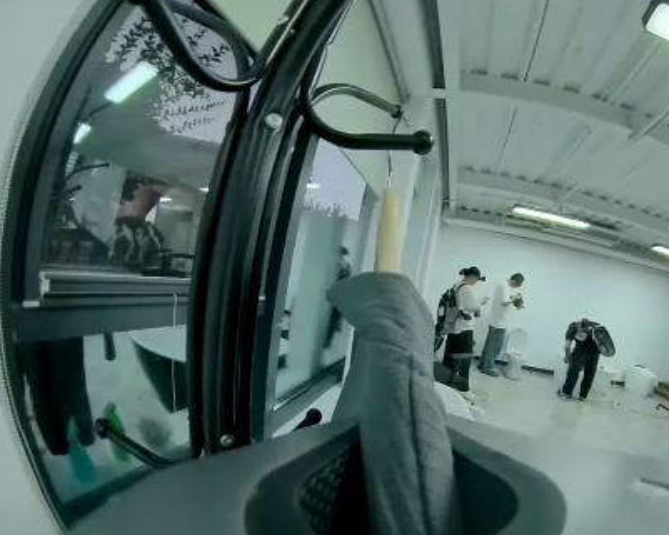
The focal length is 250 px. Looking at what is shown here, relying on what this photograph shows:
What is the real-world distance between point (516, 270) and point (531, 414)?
2263mm

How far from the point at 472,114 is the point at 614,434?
3.757 metres

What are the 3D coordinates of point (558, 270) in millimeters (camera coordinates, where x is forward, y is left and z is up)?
(2988, -3489, 30)

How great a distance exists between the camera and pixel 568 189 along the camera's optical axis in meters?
2.215

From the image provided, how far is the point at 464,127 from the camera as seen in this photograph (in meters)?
2.082

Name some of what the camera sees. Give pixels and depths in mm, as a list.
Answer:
- curved prong (367, 139): 188 mm

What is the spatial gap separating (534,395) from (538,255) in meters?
2.202

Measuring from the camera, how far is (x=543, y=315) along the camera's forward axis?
119.75 inches

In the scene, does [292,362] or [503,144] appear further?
[503,144]

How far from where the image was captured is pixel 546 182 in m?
2.356

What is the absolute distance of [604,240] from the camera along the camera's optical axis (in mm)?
2533

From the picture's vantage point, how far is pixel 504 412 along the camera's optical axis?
1.935 m

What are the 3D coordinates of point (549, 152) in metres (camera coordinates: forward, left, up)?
(1.842, -2.059, 1.249)

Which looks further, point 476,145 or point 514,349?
point 514,349

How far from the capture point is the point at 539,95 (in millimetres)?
1215

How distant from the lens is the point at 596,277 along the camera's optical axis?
2.679 metres

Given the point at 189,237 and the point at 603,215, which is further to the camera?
the point at 603,215

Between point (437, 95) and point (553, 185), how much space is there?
6.969 feet
